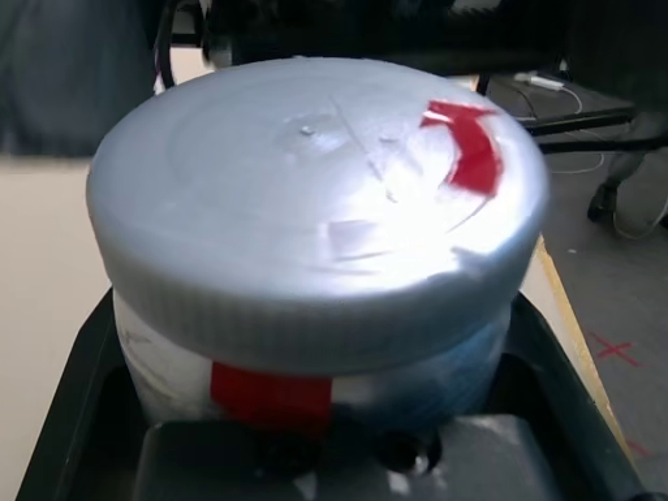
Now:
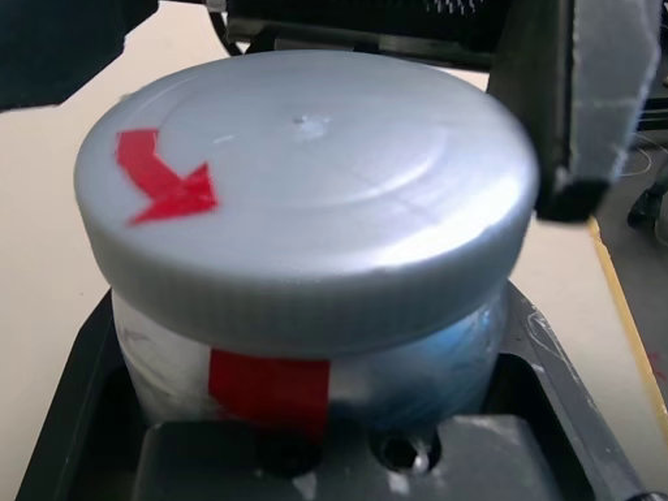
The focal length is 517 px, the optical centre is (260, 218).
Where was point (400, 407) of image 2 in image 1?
on the gripper
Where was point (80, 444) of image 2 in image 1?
on the gripper
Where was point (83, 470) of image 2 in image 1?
on the gripper
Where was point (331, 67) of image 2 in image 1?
moved
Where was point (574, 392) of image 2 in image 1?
on the gripper
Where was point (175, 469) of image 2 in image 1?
on the gripper
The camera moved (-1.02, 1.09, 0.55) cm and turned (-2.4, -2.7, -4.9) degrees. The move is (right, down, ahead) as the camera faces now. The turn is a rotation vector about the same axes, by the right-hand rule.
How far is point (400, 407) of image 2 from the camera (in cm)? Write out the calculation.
Same point in image 1: it moves with the camera, so can't triangulate
Estimated depth ≈ 6.3 cm
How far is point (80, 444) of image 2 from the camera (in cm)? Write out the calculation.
Same point in image 1: it moves with the camera, so can't triangulate
Estimated depth ≈ 6.9 cm
